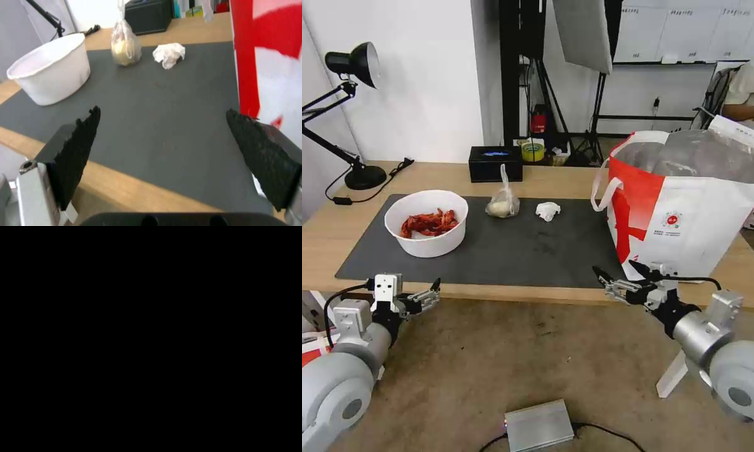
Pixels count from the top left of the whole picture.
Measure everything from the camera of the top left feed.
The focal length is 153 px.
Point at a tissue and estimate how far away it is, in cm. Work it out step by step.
Location: (170, 54)
Edges: (157, 62), (181, 45)
Size in pixels = √((181 − 157)² + (62 − 45)²) = 29 px
Actual size ≈ 8.5 cm
Distance = focal length × actual size ÷ size in pixels = 153 × 8.5 ÷ 29 = 44.8 cm
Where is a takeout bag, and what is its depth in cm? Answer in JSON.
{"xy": [270, 62], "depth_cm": 13.7}
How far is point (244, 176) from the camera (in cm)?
20.9
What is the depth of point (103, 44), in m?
0.723
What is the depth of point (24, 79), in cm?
38.5
